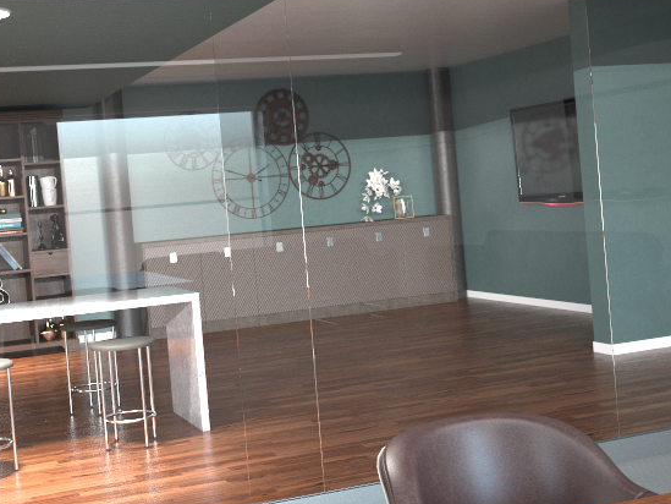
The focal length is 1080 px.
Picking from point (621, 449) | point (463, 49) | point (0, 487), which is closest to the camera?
point (0, 487)

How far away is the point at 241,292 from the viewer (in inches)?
149

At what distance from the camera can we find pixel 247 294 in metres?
3.80

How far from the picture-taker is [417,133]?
4035 millimetres

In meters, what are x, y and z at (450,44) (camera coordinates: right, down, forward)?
(0.43, -0.78, 4.08)

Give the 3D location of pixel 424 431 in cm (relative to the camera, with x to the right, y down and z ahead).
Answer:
(15, 30, 186)

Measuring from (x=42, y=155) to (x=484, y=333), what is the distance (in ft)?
5.82

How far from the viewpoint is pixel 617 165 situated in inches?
172

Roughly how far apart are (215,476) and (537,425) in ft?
6.77

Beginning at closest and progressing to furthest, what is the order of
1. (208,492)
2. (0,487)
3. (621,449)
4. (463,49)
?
(0,487)
(208,492)
(463,49)
(621,449)

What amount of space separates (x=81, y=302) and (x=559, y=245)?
187cm

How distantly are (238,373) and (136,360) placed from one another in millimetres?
368

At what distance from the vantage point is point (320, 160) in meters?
3.89

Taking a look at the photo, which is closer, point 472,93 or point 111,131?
point 111,131

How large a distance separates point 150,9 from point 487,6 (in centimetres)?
131

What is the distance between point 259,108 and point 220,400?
103 centimetres

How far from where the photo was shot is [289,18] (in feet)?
12.6

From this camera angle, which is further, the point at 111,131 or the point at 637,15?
the point at 637,15

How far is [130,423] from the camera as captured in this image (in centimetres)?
365

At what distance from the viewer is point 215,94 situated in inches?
147

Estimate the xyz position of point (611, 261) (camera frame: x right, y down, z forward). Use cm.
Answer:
(110, 3, 438)

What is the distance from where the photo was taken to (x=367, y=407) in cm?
398

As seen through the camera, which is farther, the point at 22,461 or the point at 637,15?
the point at 637,15
